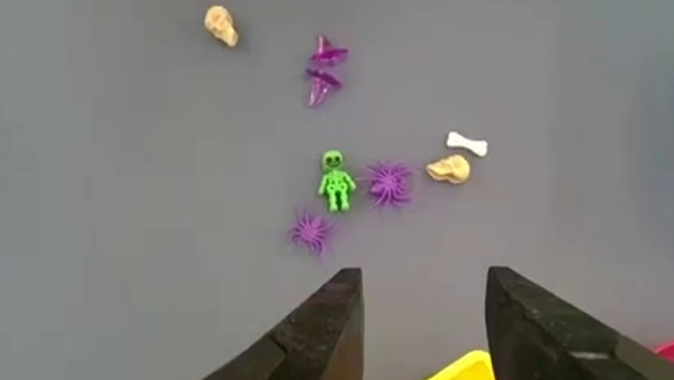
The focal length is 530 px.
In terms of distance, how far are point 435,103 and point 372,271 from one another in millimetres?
110

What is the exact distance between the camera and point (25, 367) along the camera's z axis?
28.2cm

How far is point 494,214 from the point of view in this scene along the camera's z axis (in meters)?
0.31

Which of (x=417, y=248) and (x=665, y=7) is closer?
(x=417, y=248)

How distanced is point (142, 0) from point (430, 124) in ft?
0.62

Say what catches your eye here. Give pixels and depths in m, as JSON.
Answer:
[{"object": "trinkets", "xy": [337, 183], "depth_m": 0.301}]

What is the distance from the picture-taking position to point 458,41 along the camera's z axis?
33.6 cm

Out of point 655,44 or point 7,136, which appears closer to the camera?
point 7,136

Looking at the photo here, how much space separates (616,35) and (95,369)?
0.37m

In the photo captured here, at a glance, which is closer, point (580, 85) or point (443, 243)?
point (443, 243)

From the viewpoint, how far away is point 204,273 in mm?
296

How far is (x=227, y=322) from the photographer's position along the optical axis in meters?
0.29

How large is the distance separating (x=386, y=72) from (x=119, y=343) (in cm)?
21.4

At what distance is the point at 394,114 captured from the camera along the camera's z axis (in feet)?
1.06

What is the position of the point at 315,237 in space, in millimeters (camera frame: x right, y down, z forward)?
(-12, 26, 299)

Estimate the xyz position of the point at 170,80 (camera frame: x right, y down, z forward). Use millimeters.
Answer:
(-96, -63, 320)

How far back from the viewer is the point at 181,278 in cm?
29.5

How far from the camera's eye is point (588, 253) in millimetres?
309
